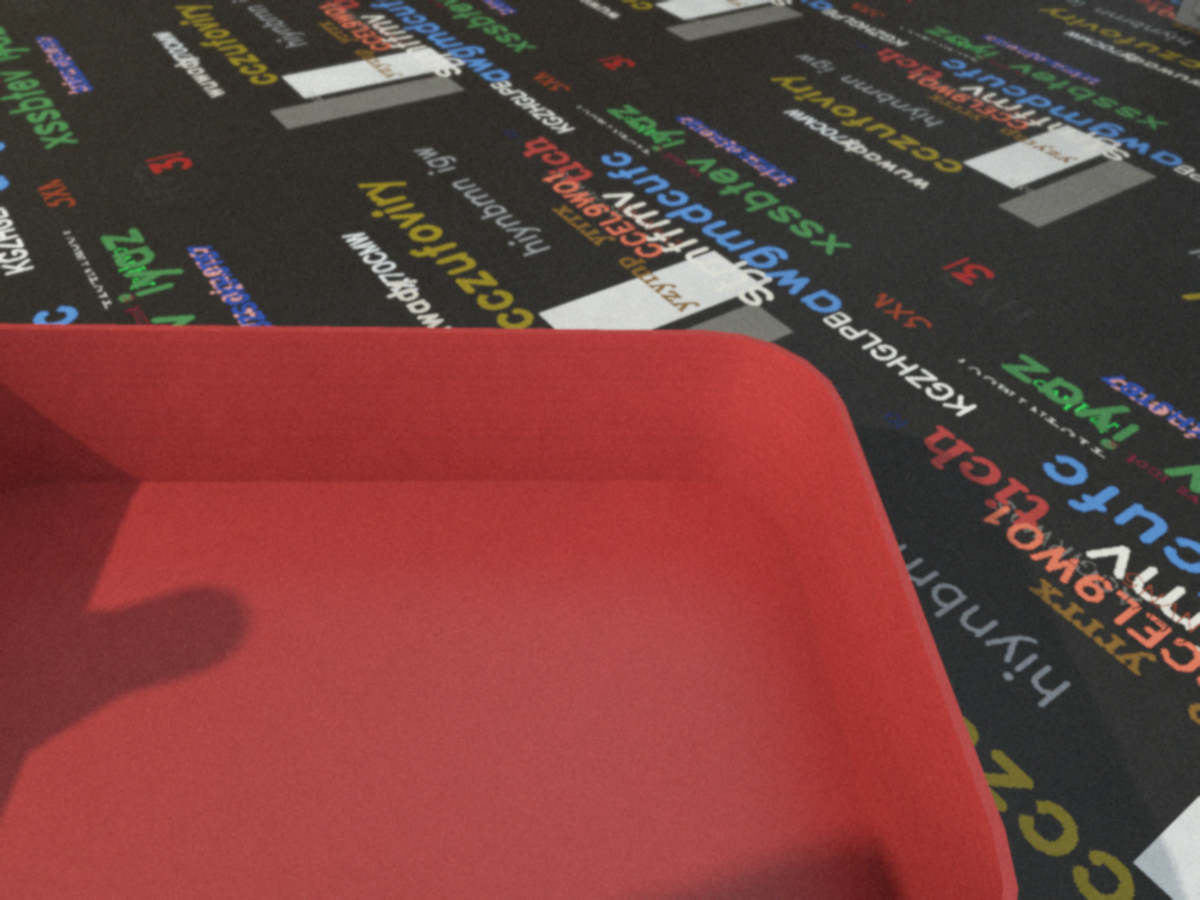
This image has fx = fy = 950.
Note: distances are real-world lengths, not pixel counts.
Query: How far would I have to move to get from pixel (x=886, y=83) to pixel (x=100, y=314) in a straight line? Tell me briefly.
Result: Around 50.9 cm.
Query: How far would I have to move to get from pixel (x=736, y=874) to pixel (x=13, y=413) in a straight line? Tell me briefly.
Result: Around 26.6 cm.
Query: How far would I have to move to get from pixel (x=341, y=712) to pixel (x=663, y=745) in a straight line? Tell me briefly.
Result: Around 9.3 cm.
